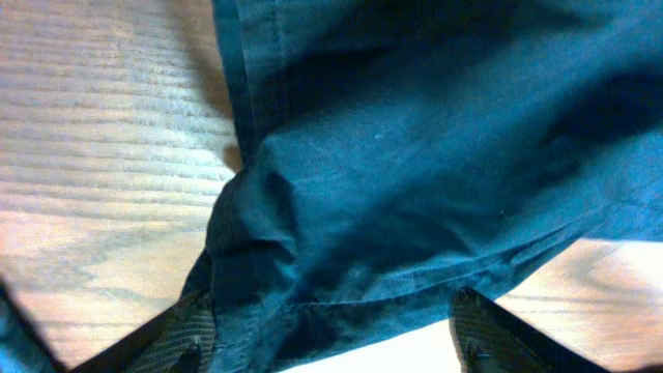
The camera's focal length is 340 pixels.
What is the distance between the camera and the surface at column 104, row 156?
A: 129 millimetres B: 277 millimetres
A
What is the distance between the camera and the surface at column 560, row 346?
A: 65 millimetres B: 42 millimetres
A
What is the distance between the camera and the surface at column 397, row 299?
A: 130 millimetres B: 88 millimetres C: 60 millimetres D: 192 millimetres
A
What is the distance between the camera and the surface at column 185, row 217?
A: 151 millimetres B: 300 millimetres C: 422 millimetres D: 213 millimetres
A
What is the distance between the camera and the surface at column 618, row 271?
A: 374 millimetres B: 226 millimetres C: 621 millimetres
B
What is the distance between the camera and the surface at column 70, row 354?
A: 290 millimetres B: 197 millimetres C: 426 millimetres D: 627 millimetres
B
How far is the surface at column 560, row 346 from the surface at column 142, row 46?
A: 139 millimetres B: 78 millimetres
A
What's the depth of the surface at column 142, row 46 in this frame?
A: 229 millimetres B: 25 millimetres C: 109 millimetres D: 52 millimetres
C
